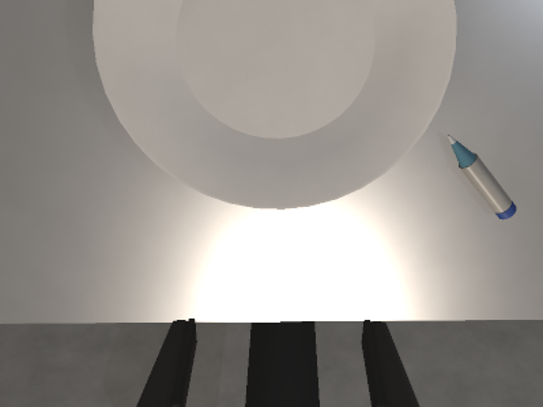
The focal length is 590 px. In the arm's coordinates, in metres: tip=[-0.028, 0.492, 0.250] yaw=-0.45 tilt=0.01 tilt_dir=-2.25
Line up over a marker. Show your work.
Marker: pixel (483, 181)
Spot straight below the gripper: (283, 31)
Gap right in the picture: about 0.153 m
Gap up in the picture: about -0.109 m
Picture right, in the arm's axes = (cos(yaw), sin(yaw)) = (cos(-0.45), sin(-0.45)) = (0.900, -0.435)
Picture up, in the arm's axes = (-sin(yaw), cos(yaw)) = (0.435, 0.900)
Move = gap right * picture right + gap up * picture up = 0.153 * (0.900, -0.435) + (-0.109) * (0.435, 0.900) = (0.090, -0.165) m
Goal = tip + move = (-0.028, 0.492) + (0.090, -0.165) = (0.062, 0.327) m
Distance to move = sqrt(0.090^2 + (-0.165)^2) = 0.188 m
Lined up before the move (within 0.02 m)? 0.188 >= 0.02, so no
